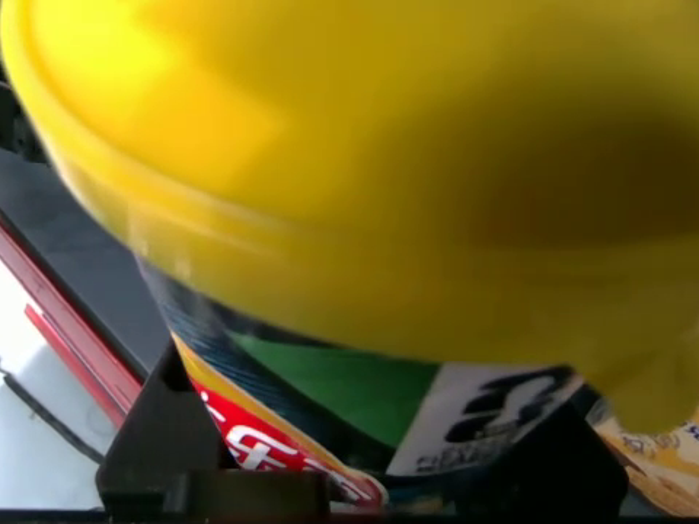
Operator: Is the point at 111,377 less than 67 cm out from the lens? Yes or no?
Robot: Yes
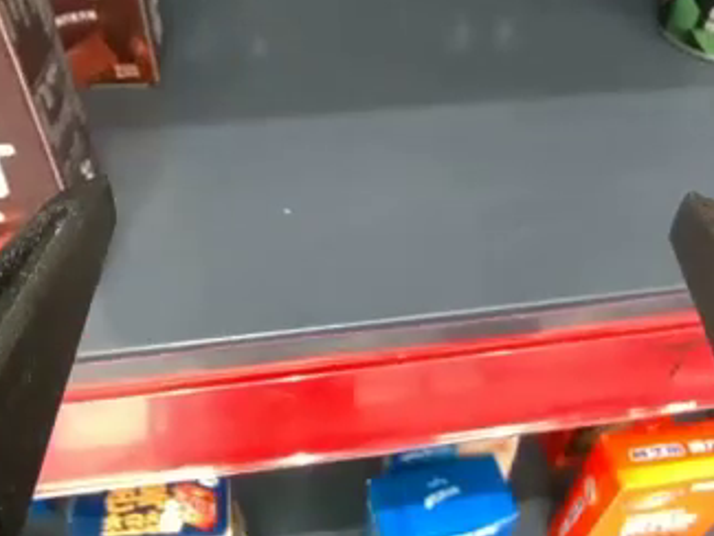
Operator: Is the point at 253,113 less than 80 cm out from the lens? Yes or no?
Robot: Yes
